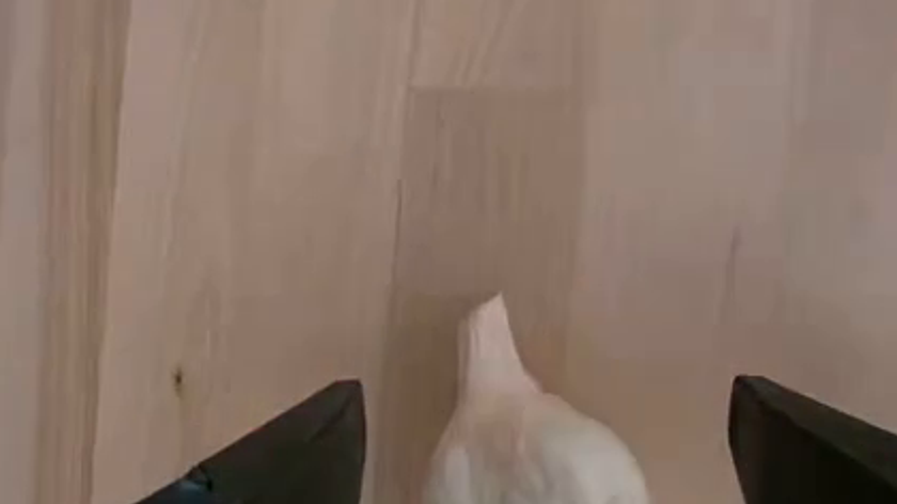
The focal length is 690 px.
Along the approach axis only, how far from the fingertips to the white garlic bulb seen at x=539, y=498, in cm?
About 1 centimetre along the axis.

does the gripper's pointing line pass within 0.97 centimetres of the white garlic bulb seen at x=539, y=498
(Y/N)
N

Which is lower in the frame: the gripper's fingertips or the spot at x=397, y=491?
The spot at x=397, y=491 is lower in the frame.

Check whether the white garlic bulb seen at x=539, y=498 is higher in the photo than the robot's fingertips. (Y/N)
N.

